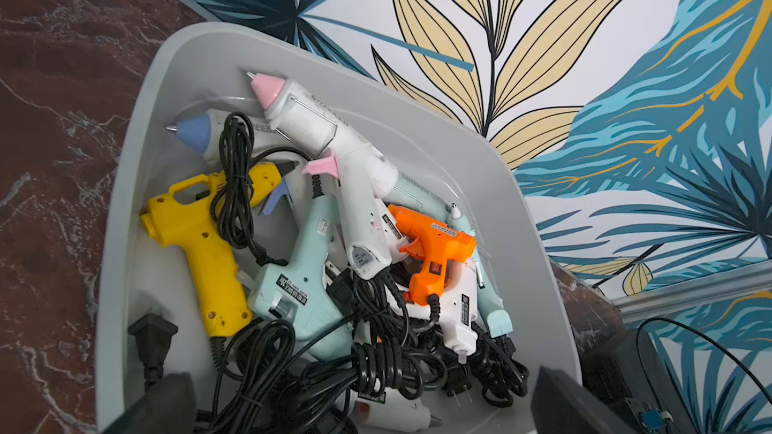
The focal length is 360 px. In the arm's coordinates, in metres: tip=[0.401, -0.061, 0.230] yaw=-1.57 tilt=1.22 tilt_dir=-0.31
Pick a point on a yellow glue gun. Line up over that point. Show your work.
Yellow glue gun: pixel (195, 241)
Where the gripper would land: (152, 431)
Gap right in the image ≈ -0.013 m, after correcting for the viewing angle (in raw pixels, the point is right of the landing spot)
Gap up in the image ≈ 0.108 m
Image right, in the arm's axes = (cos(yaw), sin(yaw)) = (cos(-1.57), sin(-1.57)) = (0.001, -1.000)
Image up, in the arm's axes = (-sin(yaw), cos(yaw)) = (1.000, 0.001)
Move = gap right × image right + gap up × image up = -0.013 × (0.001, -1.000) + 0.108 × (1.000, 0.001) = (0.108, 0.013) m
New position = tip + move = (0.401, -0.061) + (0.108, 0.013) = (0.509, -0.048) m
Length of the move = √(0.108² + 0.013²) = 0.109 m
Lined up before the move (within 0.02 m)? 0.109 ≥ 0.02, so no
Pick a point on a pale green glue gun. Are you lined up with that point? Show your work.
Pale green glue gun: pixel (306, 263)
Where the gripper would land: (152, 431)
Gap right in the image ≈ 0.067 m
Gap up in the image ≈ 0.106 m
Image right, in the arm's axes = (cos(yaw), sin(yaw)) = (cos(-1.57), sin(-1.57)) = (0.001, -1.000)
Image up, in the arm's axes = (-sin(yaw), cos(yaw)) = (1.000, 0.001)
Move = gap right × image right + gap up × image up = 0.067 × (0.001, -1.000) + 0.106 × (1.000, 0.001) = (0.106, -0.067) m
New position = tip + move = (0.401, -0.061) + (0.106, -0.067) = (0.507, -0.128) m
Length of the move = √(0.106² + (-0.067)²) = 0.125 m
Lined up (within 0.02 m)? 0.125 ≥ 0.02, so no
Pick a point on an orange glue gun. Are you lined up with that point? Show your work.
Orange glue gun: pixel (432, 252)
Where the gripper would land: (152, 431)
Gap right in the image ≈ 0.186 m
Gap up in the image ≈ 0.139 m
Image right, in the arm's axes = (cos(yaw), sin(yaw)) = (cos(-1.57), sin(-1.57)) = (0.001, -1.000)
Image up, in the arm's axes = (-sin(yaw), cos(yaw)) = (1.000, 0.001)
Move = gap right × image right + gap up × image up = 0.186 × (0.001, -1.000) + 0.139 × (1.000, 0.001) = (0.139, -0.186) m
New position = tip + move = (0.401, -0.061) + (0.139, -0.186) = (0.540, -0.247) m
Length of the move = √(0.139² + (-0.186)²) = 0.232 m
Lined up (within 0.02 m)? 0.232 ≥ 0.02, so no
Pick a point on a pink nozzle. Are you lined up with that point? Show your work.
Pink nozzle: pixel (267, 89)
Where the gripper would land: (152, 431)
Gap right in the image ≈ -0.002 m
Gap up in the image ≈ 0.226 m
Image right, in the arm's axes = (cos(yaw), sin(yaw)) = (cos(-1.57), sin(-1.57)) = (0.001, -1.000)
Image up, in the arm's axes = (-sin(yaw), cos(yaw)) = (1.000, 0.001)
Move = gap right × image right + gap up × image up = -0.002 × (0.001, -1.000) + 0.226 × (1.000, 0.001) = (0.226, 0.002) m
New position = tip + move = (0.401, -0.061) + (0.226, 0.002) = (0.627, -0.059) m
Length of the move = √(0.226² + 0.002²) = 0.226 m
Lined up (within 0.02 m)? 0.226 ≥ 0.02, so no
